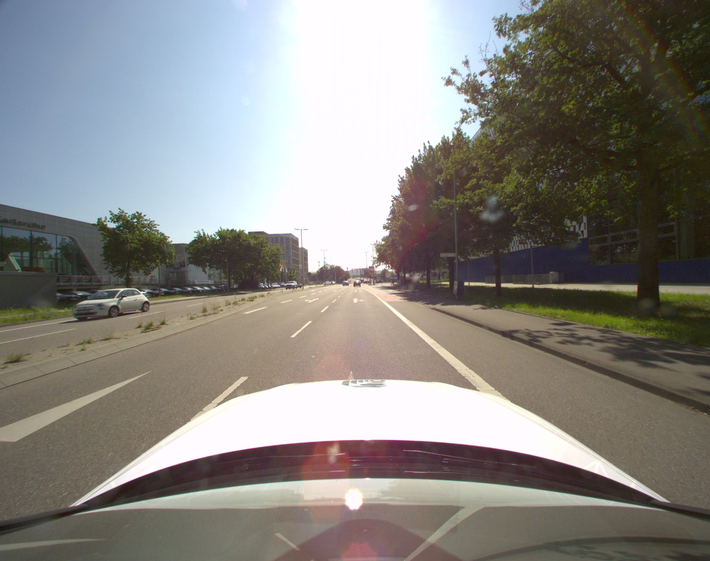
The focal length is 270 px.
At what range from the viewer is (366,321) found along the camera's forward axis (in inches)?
389

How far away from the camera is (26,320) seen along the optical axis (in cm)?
1358

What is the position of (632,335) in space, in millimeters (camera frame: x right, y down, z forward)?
(5991, 1237, 5843)

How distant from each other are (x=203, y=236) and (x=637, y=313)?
5036 centimetres

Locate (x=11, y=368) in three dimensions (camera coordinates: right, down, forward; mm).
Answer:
(-5686, 1443, 4328)

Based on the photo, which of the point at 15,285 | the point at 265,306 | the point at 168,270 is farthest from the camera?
the point at 168,270

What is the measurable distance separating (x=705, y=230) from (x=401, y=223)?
32.8 metres

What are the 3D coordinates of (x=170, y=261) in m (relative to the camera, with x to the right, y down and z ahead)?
(-19.68, -1.77, 27.55)

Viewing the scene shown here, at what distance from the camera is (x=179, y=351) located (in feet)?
19.4

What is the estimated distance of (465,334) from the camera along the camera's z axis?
290 inches

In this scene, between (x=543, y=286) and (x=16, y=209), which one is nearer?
(x=543, y=286)

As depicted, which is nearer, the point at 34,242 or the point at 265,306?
the point at 265,306

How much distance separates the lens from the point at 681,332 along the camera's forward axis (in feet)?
18.0

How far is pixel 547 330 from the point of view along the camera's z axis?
6.88 meters

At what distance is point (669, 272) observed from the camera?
818 inches

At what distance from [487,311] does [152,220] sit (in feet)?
107

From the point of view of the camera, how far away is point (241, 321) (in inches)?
399

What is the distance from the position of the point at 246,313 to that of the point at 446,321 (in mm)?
9050

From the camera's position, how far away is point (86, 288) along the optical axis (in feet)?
132

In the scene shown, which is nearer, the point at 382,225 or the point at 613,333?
the point at 613,333

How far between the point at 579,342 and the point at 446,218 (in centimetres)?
1588

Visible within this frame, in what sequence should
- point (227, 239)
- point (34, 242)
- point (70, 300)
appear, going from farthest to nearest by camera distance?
point (34, 242), point (227, 239), point (70, 300)

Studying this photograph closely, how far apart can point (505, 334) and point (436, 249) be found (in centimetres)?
2227
